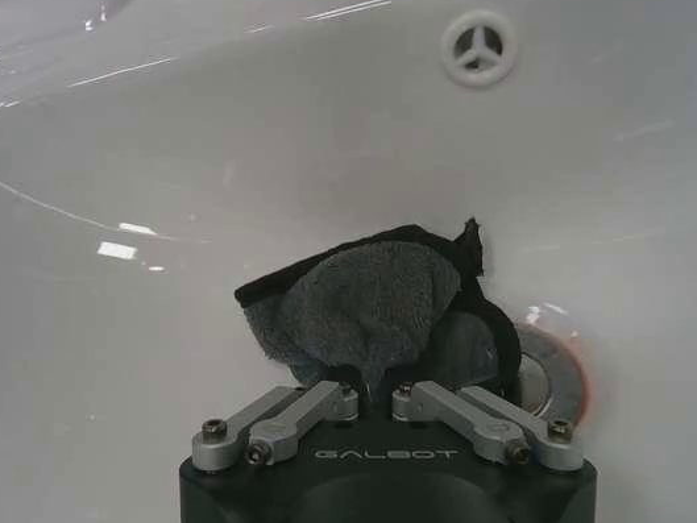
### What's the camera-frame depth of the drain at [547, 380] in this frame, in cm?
20.7

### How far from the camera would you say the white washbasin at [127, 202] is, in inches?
10.0

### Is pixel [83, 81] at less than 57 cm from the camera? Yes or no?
yes

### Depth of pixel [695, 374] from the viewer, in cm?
19.7

